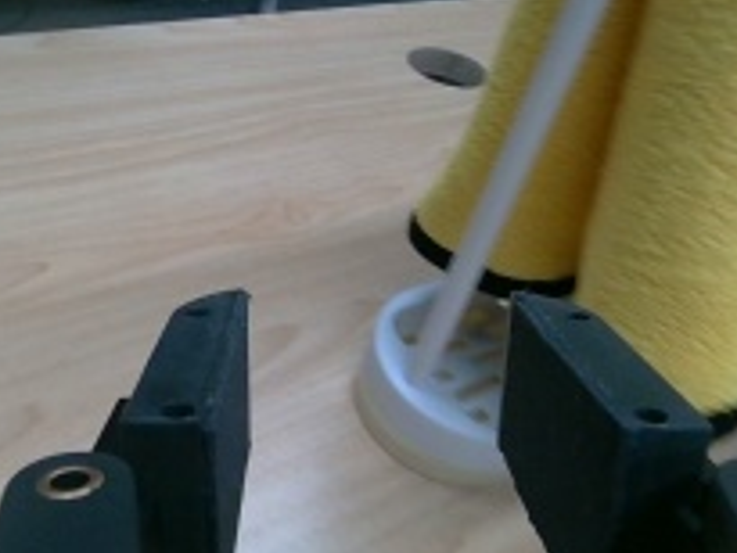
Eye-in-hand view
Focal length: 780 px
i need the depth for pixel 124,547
5.8 centimetres
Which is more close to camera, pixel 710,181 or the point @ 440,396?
Pixel 710,181
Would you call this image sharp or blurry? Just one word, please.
Blurry
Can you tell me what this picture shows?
Two dark gripper jaws are open over a light wood-grain table, near a round white slotted base with a thin pale rod and fuzzy yellow shapes with black edges.
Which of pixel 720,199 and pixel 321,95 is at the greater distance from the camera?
Pixel 321,95
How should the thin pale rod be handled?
Grip it gently, without bending it.
